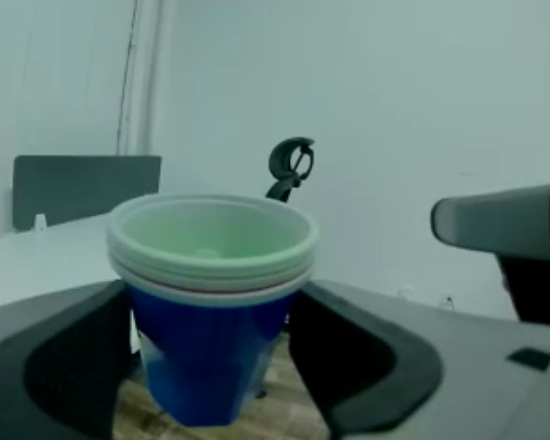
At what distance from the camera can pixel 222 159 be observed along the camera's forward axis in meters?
1.461

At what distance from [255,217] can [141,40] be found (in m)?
1.388

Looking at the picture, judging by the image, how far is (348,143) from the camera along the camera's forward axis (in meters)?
1.413

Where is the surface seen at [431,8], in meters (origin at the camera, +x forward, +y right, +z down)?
(1.176, 0.945, -1.087)

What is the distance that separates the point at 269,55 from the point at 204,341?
1530 millimetres

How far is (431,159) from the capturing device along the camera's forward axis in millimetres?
1399

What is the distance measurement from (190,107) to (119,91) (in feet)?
1.410

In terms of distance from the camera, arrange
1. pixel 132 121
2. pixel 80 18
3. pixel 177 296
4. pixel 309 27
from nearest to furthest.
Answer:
pixel 177 296 → pixel 80 18 → pixel 132 121 → pixel 309 27

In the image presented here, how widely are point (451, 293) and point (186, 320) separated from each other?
6.100 ft

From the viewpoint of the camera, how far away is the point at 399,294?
159.0 cm

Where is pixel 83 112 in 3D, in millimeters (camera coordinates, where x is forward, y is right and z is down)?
(874, -775, -413)

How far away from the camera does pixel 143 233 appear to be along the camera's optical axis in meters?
0.106

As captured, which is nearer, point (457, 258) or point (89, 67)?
point (89, 67)

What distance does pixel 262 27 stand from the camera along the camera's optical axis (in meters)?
1.270

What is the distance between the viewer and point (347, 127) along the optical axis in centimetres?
139.3

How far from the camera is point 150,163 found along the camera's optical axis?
122.2cm

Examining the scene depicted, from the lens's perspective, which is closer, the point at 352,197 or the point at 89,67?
the point at 89,67

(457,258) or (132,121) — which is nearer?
(132,121)

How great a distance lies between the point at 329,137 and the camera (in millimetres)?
1413

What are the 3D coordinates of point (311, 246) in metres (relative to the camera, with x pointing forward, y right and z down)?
(0.105, 0.013, 0.010)

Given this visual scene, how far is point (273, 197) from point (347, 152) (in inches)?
29.60

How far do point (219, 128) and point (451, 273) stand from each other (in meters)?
1.550

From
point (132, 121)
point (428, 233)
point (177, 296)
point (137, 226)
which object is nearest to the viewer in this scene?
point (177, 296)
